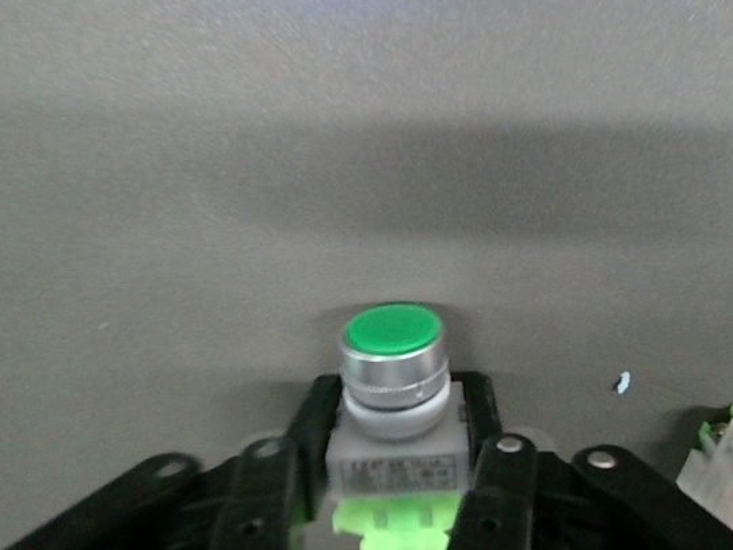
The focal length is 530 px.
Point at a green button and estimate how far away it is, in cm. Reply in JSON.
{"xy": [393, 329], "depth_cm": 13.6}
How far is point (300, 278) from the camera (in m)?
0.145
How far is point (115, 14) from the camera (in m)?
0.123
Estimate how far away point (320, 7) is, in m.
0.124
